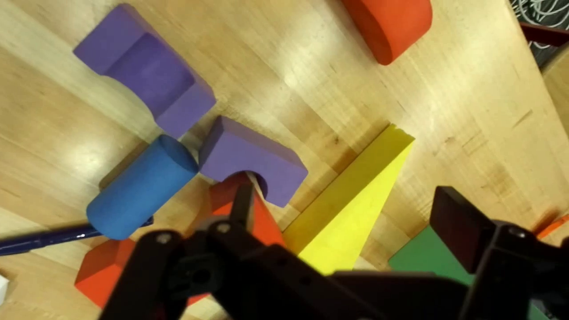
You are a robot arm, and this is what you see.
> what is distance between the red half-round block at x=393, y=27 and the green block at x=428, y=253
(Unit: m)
My estimate is 0.252m.
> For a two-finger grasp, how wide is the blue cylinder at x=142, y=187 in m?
I'd estimate 0.035m.
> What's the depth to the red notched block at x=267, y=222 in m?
Its depth is about 0.261m.
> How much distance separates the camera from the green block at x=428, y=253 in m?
0.358m from the camera.
